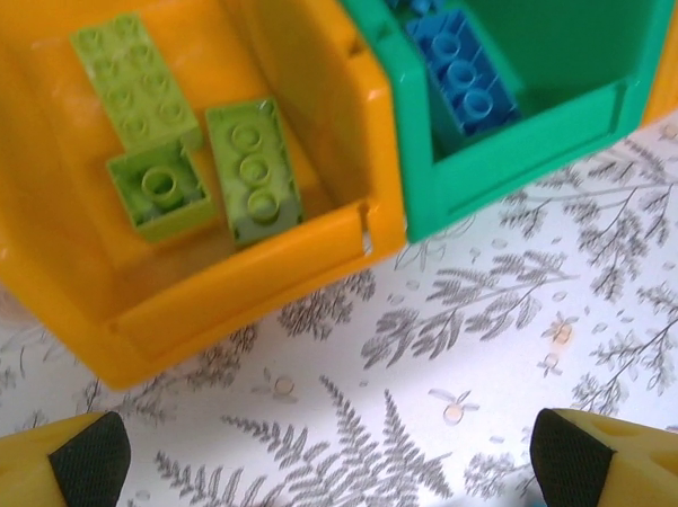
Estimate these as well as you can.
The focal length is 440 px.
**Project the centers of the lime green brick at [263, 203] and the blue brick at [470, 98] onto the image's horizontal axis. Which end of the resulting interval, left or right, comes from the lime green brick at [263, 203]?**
Left

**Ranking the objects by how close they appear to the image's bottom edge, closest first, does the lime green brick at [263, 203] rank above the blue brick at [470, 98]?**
Yes

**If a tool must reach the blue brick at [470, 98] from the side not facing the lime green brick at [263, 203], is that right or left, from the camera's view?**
Right

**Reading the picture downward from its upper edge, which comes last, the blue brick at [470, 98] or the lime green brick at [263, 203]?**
The lime green brick

